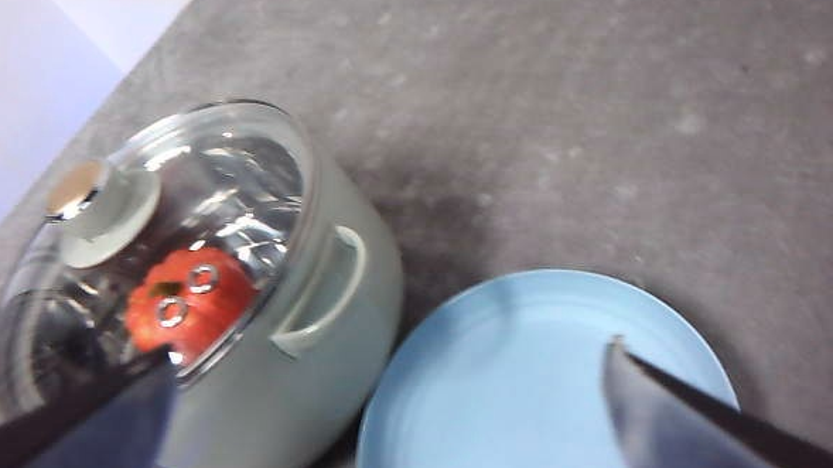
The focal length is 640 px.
Query: On screen, must the orange pumpkin move down or up to reach the blue plate @ x=488, y=450?
Result: Down.
Query: Should the robot shift its gripper right or left to make more space between the gripper and the orange pumpkin?
Result: Right.
Query: Is the blue plate @ x=488, y=450 placed to the left of the hand?
Result: Nope.
